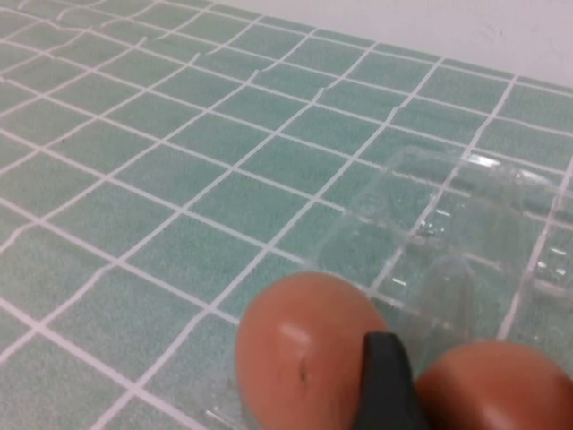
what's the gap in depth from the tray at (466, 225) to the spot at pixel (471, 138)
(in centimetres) Approx. 5.6 cm
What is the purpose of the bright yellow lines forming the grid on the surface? The grid lines are whitish, not yellow.
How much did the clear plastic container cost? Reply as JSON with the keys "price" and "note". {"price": null, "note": "The photo doesn't show what the container cost."}
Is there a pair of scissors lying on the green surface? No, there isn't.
